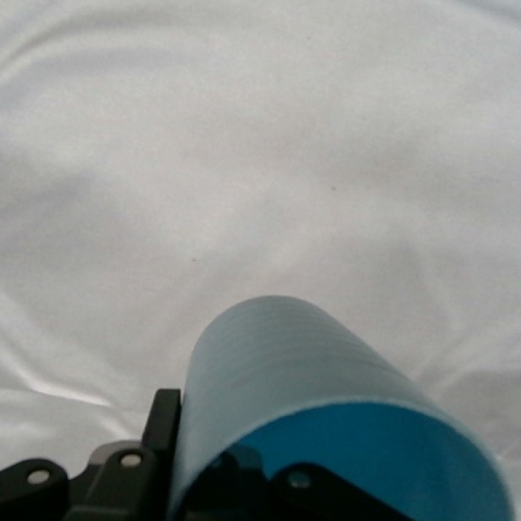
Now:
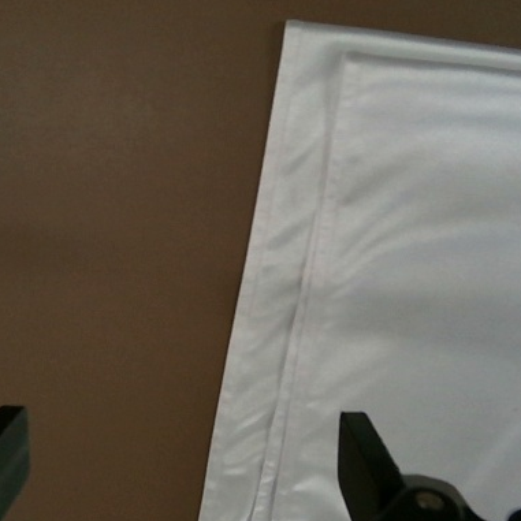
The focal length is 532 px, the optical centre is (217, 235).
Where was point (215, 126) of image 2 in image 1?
out of view
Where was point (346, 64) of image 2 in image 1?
out of view
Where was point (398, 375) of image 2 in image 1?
[64, 210]
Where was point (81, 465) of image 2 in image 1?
out of view
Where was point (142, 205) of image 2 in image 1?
out of view
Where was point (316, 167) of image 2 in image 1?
out of view
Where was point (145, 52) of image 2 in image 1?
out of view
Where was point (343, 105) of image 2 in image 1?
out of view
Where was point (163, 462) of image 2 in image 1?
out of view
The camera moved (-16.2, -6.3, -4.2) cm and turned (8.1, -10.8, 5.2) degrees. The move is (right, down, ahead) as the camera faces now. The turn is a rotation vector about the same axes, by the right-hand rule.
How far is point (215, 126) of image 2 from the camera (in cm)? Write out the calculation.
In image 1: out of view, so can't triangulate
Depth: about 36.6 cm
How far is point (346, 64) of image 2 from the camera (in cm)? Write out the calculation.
In image 1: out of view, so can't triangulate
Depth: about 34.9 cm
